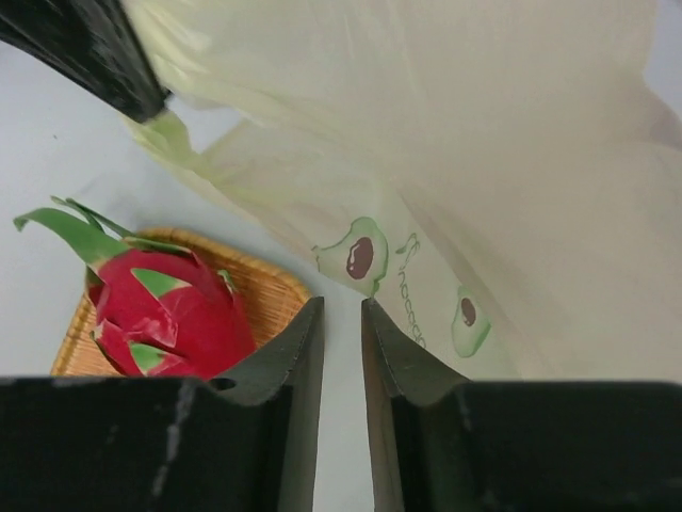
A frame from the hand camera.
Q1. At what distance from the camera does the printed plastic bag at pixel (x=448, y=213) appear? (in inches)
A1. The depth is 15.0 inches.

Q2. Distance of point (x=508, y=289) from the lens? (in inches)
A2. Depth: 15.0 inches.

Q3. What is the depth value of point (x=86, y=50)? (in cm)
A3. 9.4 centimeters.

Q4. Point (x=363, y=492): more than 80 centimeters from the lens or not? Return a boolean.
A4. false

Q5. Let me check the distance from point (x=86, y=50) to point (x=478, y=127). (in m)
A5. It's about 0.344 meters.

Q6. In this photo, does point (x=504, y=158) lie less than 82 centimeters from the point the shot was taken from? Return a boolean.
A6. true

